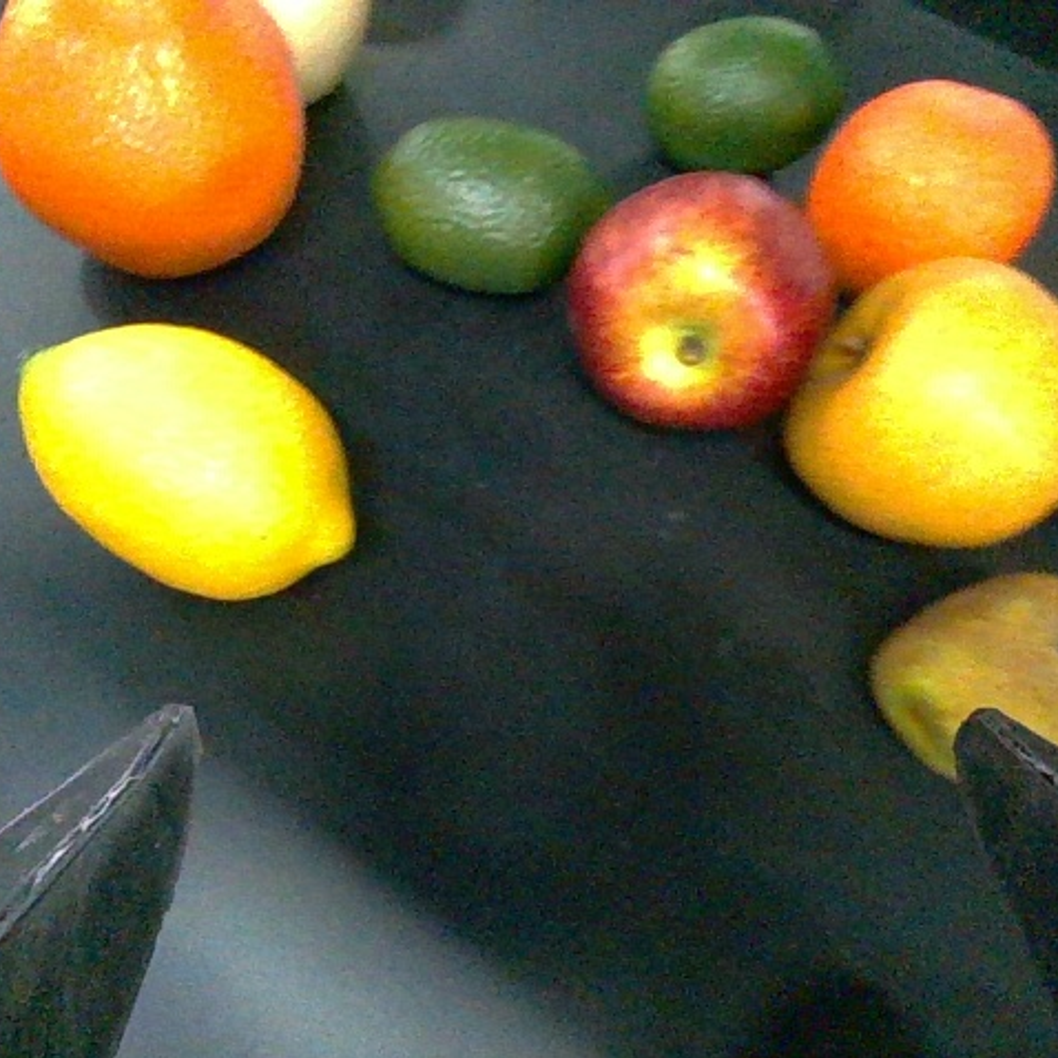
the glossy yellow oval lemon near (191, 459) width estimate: 2.7in
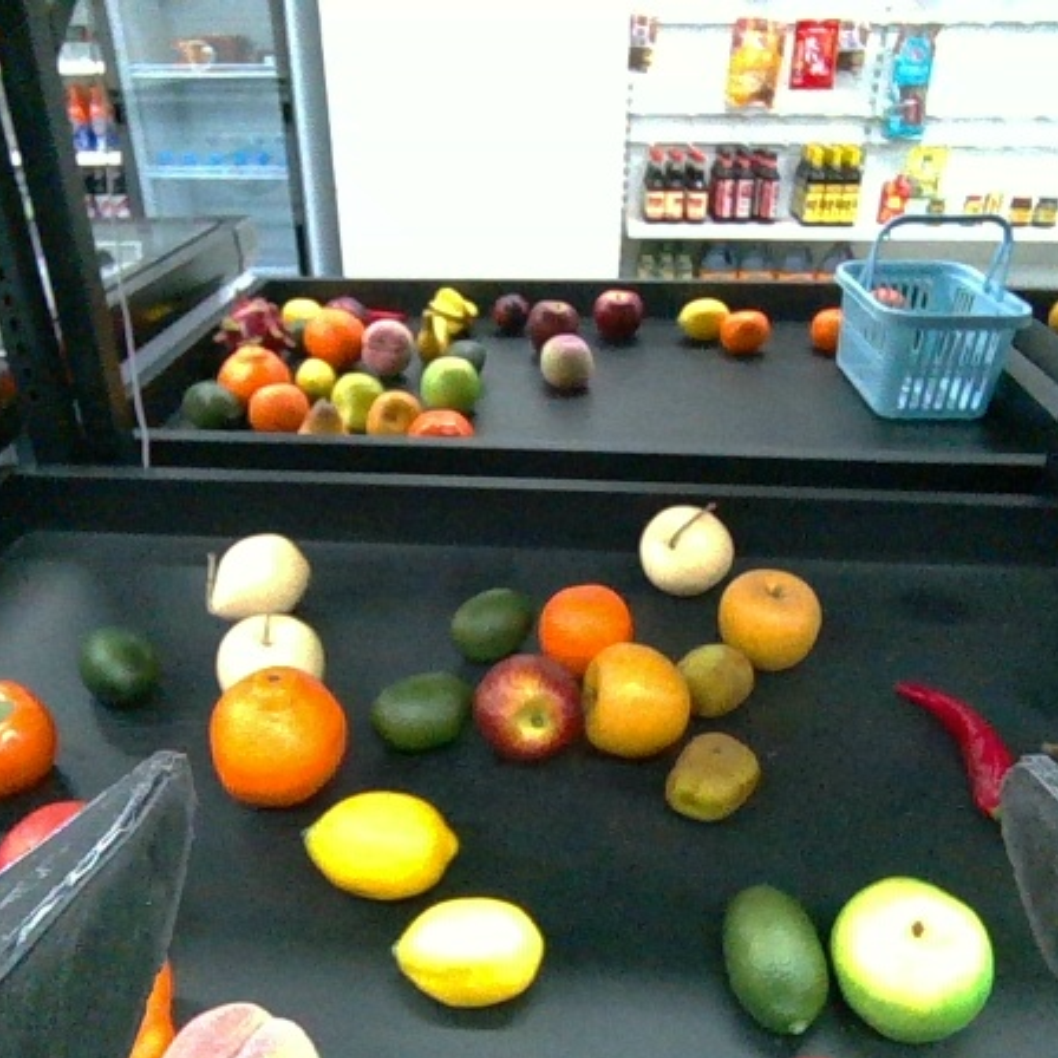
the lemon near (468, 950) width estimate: 2.9in
